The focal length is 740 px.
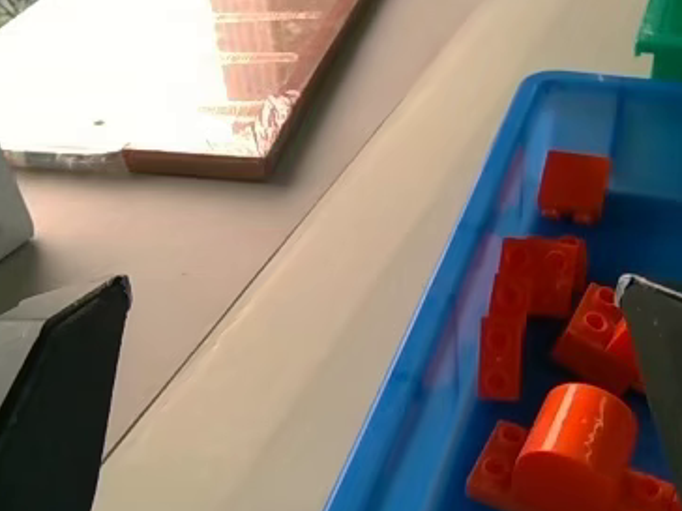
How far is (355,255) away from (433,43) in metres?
0.24

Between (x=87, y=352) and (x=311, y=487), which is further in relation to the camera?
(x=311, y=487)

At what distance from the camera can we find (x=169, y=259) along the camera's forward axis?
1.198 feet

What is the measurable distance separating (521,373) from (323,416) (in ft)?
0.25

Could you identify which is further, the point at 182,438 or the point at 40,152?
the point at 40,152

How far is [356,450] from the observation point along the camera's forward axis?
0.20 meters

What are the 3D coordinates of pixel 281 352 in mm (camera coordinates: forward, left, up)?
(309, 25, -41)

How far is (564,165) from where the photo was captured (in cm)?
34.4

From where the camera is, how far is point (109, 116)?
462 mm

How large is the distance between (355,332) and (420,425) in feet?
0.31

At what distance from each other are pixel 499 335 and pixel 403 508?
0.08 metres

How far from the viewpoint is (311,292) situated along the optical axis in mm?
338

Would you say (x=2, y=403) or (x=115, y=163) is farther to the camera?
(x=115, y=163)

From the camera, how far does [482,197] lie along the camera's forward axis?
28.3cm

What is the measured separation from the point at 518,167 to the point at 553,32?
9.48 inches

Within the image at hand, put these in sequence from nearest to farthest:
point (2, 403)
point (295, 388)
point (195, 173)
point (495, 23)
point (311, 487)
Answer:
point (2, 403) < point (311, 487) < point (295, 388) < point (195, 173) < point (495, 23)

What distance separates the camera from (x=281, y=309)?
330 millimetres

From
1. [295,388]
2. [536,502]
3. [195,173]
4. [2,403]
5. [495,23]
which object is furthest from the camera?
[495,23]

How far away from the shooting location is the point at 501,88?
1.532ft

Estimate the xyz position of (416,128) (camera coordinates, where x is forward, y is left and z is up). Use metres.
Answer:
(0.442, -0.045, 0.076)

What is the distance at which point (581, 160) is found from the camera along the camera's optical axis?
1.122 ft

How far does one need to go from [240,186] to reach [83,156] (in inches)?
3.95

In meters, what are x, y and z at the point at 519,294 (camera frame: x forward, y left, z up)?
(0.276, -0.066, -0.015)
